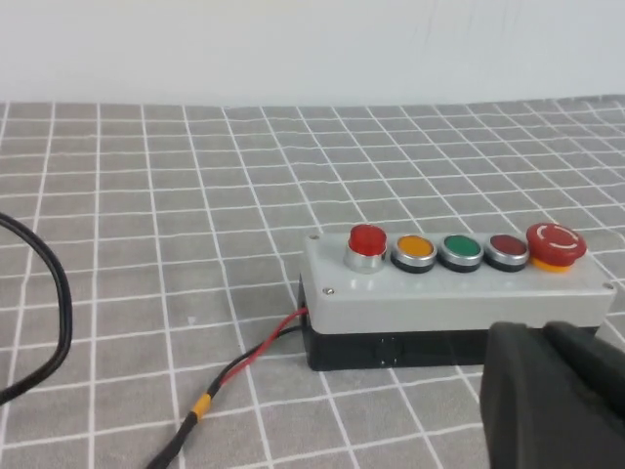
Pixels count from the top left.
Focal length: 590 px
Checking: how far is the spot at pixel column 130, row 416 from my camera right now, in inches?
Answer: 14.0 inches
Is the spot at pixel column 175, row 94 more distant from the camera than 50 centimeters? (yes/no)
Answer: Yes
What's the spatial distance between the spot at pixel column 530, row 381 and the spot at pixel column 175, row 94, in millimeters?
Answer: 700 millimeters
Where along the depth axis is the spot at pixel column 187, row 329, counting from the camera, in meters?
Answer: 0.419 meters
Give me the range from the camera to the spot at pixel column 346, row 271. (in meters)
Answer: 0.382 meters
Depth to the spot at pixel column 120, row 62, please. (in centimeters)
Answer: 69.6 centimeters
